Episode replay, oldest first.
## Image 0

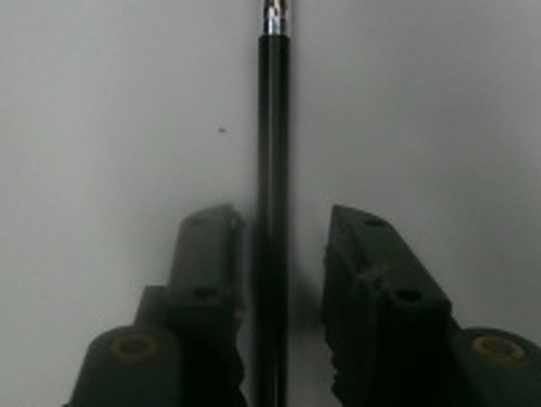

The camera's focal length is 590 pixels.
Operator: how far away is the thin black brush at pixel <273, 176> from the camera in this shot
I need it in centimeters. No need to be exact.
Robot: 11 centimeters.
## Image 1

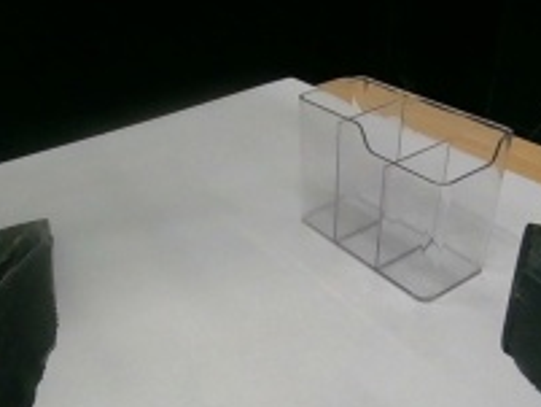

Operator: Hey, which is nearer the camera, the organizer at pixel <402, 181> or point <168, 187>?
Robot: The organizer at pixel <402, 181>.
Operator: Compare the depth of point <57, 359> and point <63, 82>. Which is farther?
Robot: Point <63, 82>.
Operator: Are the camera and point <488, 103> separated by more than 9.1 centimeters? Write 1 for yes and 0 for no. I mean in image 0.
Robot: 1
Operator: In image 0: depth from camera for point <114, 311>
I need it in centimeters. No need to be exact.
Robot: 11 centimeters.
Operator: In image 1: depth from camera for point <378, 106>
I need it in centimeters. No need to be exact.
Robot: 42 centimeters.
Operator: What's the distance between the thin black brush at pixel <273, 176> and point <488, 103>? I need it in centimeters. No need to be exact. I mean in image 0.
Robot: 4 centimeters.
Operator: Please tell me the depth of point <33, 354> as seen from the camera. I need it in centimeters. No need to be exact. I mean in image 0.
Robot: 11 centimeters.
